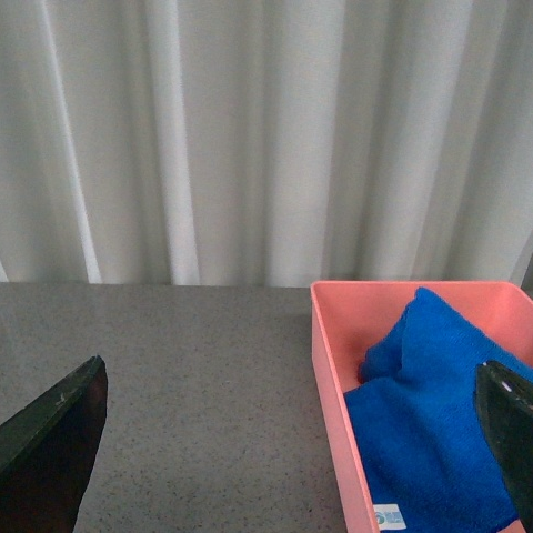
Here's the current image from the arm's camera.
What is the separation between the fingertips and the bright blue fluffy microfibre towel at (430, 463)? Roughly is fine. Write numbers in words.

Three hundred twenty-seven millimetres

